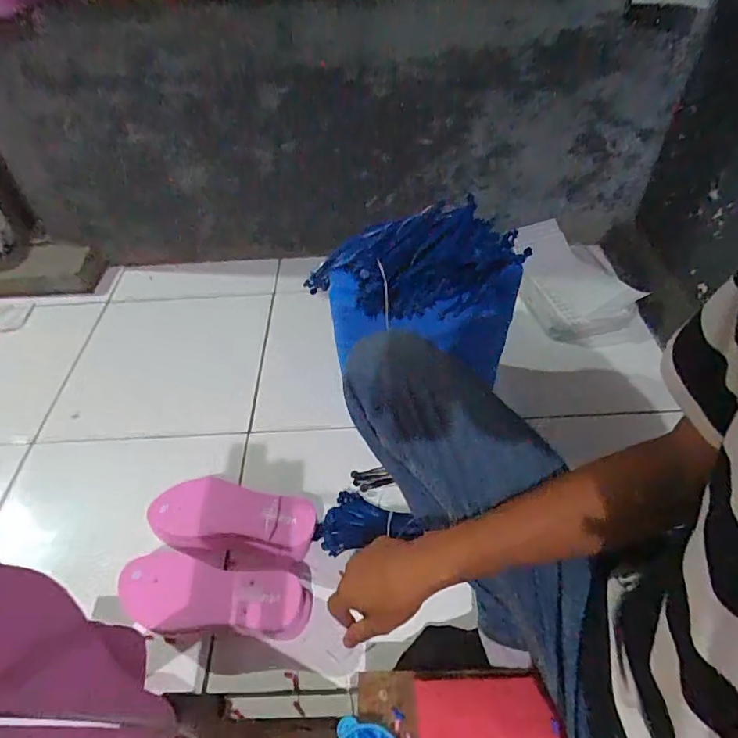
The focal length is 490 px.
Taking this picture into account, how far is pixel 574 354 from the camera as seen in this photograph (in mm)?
943

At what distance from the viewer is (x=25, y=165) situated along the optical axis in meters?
1.02

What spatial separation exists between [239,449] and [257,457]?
3.5 cm

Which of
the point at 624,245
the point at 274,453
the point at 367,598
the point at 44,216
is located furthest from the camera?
the point at 44,216

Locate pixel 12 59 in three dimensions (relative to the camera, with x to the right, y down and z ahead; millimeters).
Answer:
(-595, -518, 812)

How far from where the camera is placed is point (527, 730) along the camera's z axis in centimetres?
48.3

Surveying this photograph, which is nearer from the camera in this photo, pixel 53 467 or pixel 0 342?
pixel 53 467

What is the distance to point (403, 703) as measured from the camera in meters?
0.52

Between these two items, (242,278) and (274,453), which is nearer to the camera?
(274,453)

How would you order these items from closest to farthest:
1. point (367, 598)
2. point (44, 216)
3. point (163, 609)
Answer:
point (367, 598)
point (163, 609)
point (44, 216)

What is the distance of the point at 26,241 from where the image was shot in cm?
118.4

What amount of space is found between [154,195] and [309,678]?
3.133 feet

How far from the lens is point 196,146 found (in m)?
0.86

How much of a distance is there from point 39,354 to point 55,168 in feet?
1.34

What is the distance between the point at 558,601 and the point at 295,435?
0.53 metres

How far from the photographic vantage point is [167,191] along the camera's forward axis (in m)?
1.02

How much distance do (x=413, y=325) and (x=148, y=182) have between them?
0.69 metres

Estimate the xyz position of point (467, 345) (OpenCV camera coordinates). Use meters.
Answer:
(0.144, -0.035, 0.709)

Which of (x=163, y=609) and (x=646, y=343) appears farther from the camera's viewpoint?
(x=646, y=343)

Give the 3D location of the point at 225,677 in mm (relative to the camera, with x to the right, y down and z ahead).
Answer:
(-182, 392, 618)

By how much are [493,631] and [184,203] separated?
0.99 m

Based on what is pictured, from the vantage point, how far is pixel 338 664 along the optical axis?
0.62 metres

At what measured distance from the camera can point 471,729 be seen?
1.608 feet
